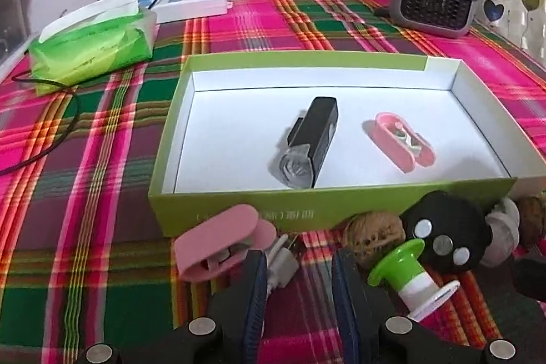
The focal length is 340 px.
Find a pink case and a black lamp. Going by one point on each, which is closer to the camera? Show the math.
Pink case: pixel (404, 143), depth ≈ 22.2 cm
Black lamp: pixel (307, 143), depth ≈ 19.8 cm
Comparison: 19.8 < 22.2
Closer to the camera: black lamp
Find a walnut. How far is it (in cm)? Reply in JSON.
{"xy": [368, 238], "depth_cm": 15.9}
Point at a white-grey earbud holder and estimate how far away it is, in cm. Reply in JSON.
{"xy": [504, 235], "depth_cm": 16.0}
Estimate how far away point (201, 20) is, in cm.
40.6
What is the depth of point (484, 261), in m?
0.17
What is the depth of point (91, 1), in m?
0.45
